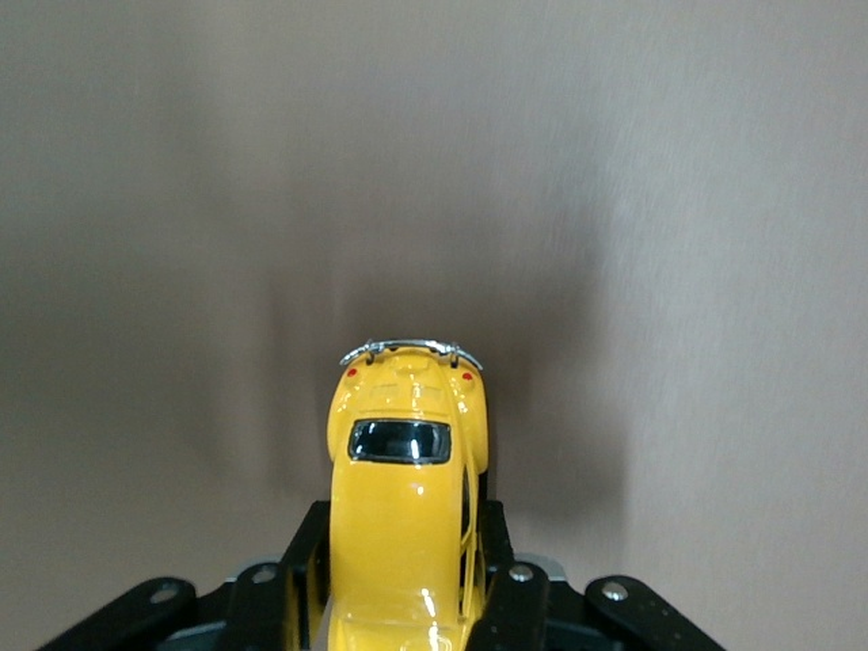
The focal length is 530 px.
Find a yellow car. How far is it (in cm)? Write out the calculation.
Position in the image: (408, 421)
Edge pixels: (331, 495), (478, 495)
Size in pixels = 478 - 331 = 147 px
Real size: about 3.7 cm
Distance = focal length * real size / size in pixels = 530 * 3.7 / 147 = 13.3 cm
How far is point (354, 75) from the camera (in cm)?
15.2
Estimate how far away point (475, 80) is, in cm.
14.7
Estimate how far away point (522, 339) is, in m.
0.155
